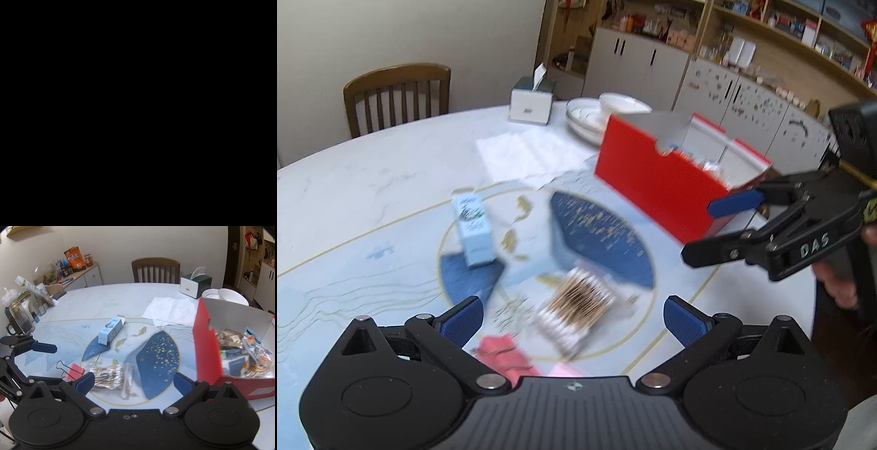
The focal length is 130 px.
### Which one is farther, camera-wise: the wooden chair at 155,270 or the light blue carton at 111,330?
the wooden chair

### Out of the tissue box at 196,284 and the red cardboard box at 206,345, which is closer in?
the red cardboard box

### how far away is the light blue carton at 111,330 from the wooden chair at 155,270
40.0in

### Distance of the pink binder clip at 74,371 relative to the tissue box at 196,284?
19.1in

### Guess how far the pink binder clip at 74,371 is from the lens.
10.5in

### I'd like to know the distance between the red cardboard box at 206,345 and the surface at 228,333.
3.9in

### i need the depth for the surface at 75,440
1.3in

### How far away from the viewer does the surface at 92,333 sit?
14.9in

